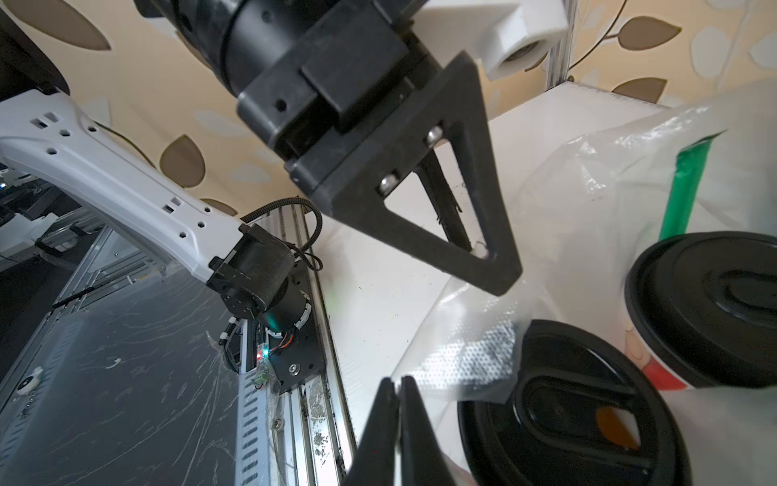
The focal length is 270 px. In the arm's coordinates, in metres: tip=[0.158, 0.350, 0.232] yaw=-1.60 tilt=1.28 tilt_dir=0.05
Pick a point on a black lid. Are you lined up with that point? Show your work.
Black lid: pixel (700, 292)
Spot straight below the gripper: (461, 484)
Error right in the image: about 0.134 m
Error up in the image: about 0.041 m
Image right, in the arm's axes = (cos(yaw), sin(yaw)) = (cos(-1.60), sin(-1.60)) = (-0.029, -1.000)
Image up, in the arm's axes = (-sin(yaw), cos(yaw)) = (1.000, -0.029)
Move = error right * image right + error up * image up = 0.134 * (-0.029, -1.000) + 0.041 * (1.000, -0.029) = (0.037, -0.135) m
New position = tip + move = (0.158, 0.350) + (0.037, -0.135) = (0.195, 0.215) m
Length of the move = sqrt(0.037^2 + (-0.135)^2) = 0.140 m
Lined up (within 0.02 m)? 0.140 >= 0.02, so no
